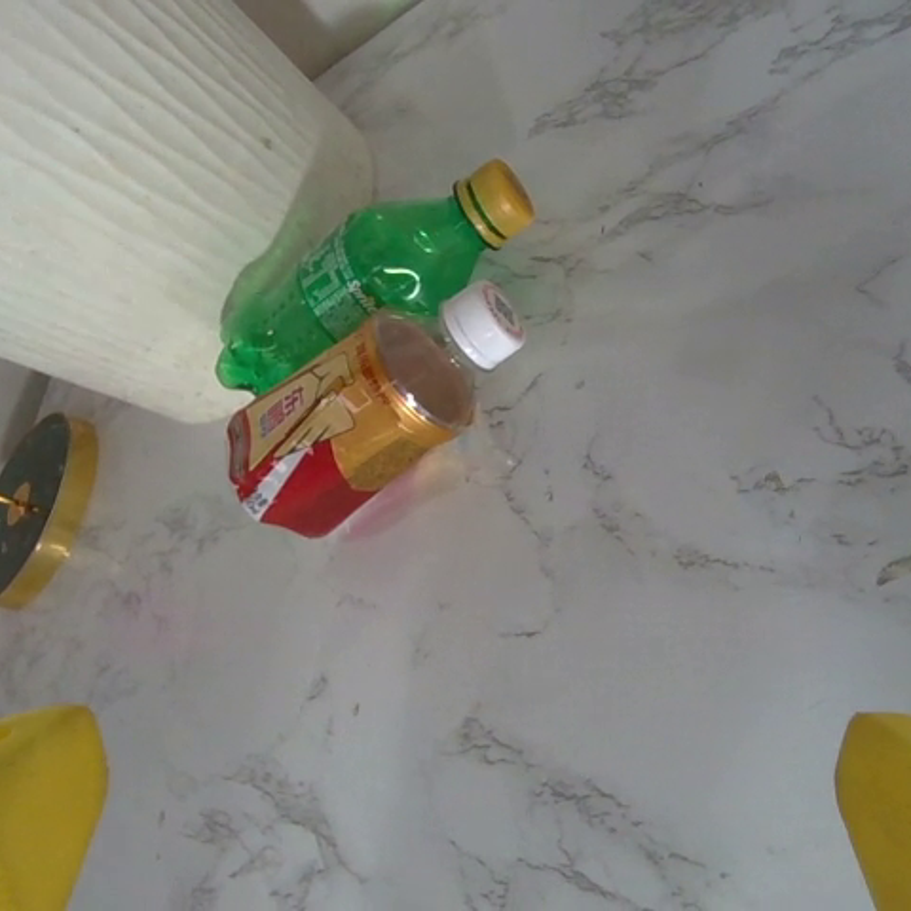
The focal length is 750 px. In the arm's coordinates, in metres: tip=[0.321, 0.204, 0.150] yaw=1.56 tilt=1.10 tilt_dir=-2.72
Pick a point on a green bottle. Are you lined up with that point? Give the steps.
Green bottle: at (401, 257)
Going straight down, the gripper lands at: (818, 814)
Gap right in the picture ≈ -0.101 m
Gap up in the picture ≈ 0.207 m
Picture right, in the arm's axes = (cos(yaw), sin(yaw)) = (cos(1.56), sin(1.56)) = (0.011, 1.000)
Picture up, in the arm's axes = (-sin(yaw), cos(yaw)) = (-1.000, 0.011)
Move = gap right × picture right + gap up × picture up = -0.101 × (0.011, 1.000) + 0.207 × (-1.000, 0.011) = (-0.208, -0.099) m
Target = tip + move = (0.321, 0.204) + (-0.208, -0.099) = (0.113, 0.105) m
Length of the move = √((-0.208)² + (-0.099)²) = 0.230 m
Lined up (within 0.02 m)? 0.230 ≥ 0.02, so no
